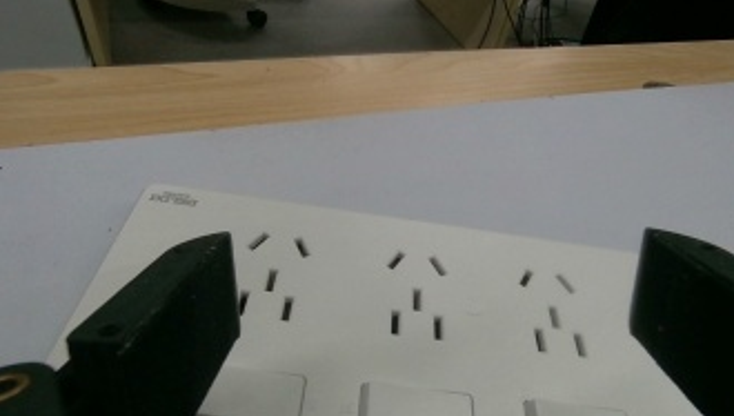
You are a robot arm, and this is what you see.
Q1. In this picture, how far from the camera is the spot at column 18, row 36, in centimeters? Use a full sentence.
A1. The z-distance from the camera to the spot at column 18, row 36 is 111.2 centimeters.

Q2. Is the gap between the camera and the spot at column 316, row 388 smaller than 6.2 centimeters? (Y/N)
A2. N

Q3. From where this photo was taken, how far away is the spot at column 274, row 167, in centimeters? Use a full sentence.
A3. Along the camera's viewing axis, the spot at column 274, row 167 is 21.7 centimeters out.

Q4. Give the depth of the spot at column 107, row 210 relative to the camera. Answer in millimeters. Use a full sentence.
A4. The depth of the spot at column 107, row 210 is 186 millimeters.

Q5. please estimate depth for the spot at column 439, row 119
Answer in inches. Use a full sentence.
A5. From where the picture was taken, the spot at column 439, row 119 is about 10.4 inches away.

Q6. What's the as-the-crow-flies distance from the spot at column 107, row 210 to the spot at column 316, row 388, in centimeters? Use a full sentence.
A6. The distance separating the spot at column 107, row 210 and the spot at column 316, row 388 is roughly 11.6 centimeters.

